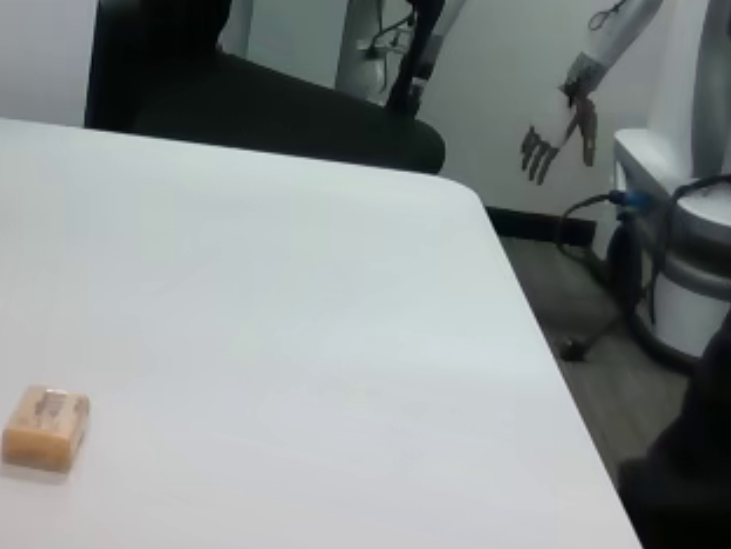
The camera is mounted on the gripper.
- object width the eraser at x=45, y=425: 1.0 in
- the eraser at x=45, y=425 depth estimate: 17.9 in
